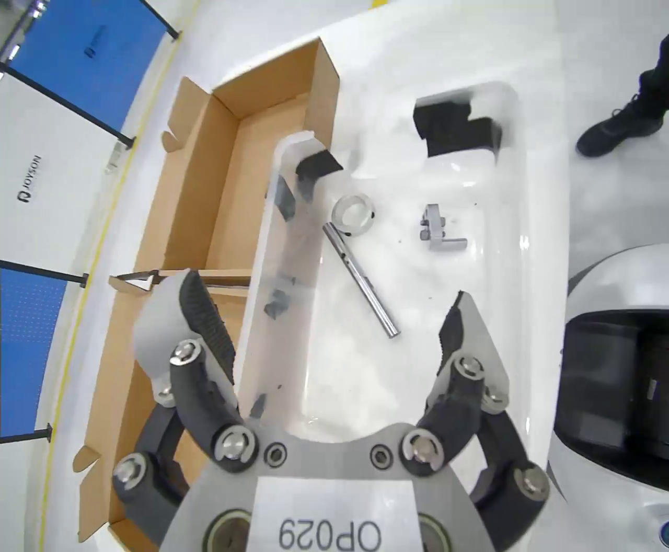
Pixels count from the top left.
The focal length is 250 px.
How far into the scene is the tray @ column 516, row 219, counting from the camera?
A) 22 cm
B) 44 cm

A) 22 cm

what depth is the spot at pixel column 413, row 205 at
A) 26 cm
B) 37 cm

A) 26 cm

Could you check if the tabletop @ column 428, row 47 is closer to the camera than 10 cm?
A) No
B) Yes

A) No

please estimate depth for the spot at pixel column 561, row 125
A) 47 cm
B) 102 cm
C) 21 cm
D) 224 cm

C) 21 cm

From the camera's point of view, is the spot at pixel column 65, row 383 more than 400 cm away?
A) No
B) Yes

A) No

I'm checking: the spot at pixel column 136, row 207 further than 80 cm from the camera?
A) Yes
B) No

A) Yes

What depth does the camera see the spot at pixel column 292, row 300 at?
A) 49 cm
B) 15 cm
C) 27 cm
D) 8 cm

C) 27 cm

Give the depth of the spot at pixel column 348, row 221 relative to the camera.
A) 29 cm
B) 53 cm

A) 29 cm

